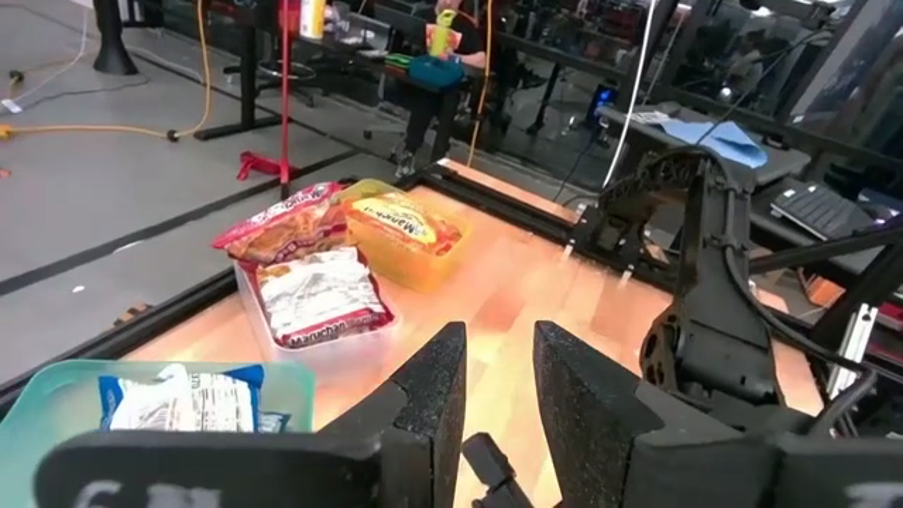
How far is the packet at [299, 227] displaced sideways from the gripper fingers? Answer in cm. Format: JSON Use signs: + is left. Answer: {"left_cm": 16.7}
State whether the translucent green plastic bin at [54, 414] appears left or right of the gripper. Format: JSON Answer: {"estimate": "left"}
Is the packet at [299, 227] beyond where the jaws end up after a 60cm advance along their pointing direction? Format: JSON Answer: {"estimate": false}
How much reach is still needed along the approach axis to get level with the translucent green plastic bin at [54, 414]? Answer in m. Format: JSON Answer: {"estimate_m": 0.173}
